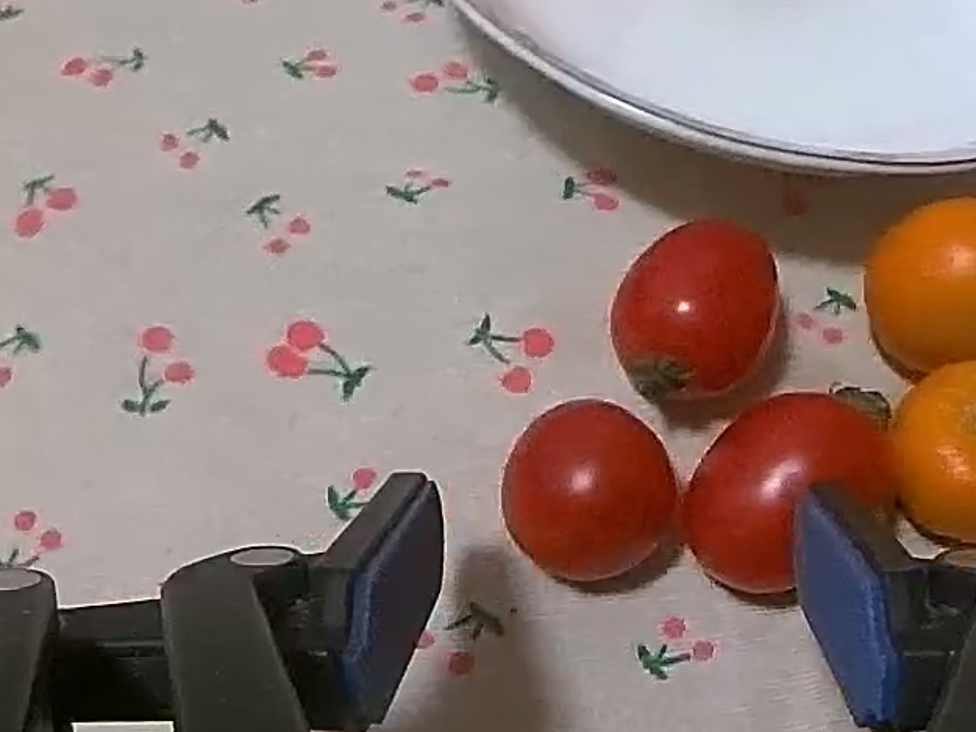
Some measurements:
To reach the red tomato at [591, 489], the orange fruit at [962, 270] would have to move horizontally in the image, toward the left.
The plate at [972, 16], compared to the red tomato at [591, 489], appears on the right side in the image.
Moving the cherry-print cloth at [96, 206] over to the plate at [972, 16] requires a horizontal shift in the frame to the right.
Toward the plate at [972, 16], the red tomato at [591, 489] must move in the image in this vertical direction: up.
